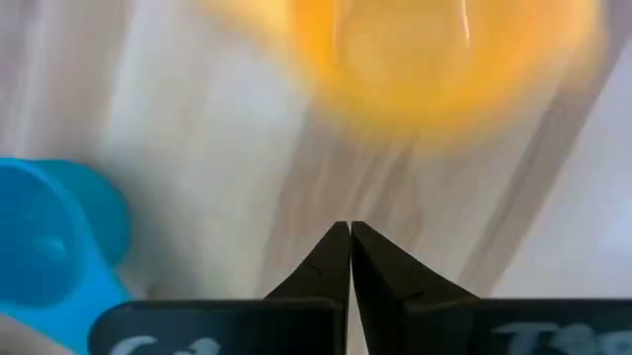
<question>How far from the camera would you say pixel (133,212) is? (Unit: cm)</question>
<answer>15.7cm</answer>
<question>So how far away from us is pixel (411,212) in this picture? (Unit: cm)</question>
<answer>14.3cm</answer>
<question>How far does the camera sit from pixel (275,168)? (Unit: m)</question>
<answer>0.146m</answer>
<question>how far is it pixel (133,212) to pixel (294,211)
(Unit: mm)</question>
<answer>81mm</answer>
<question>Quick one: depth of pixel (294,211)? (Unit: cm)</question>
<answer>14.9cm</answer>
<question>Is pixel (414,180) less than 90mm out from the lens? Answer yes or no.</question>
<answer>No</answer>
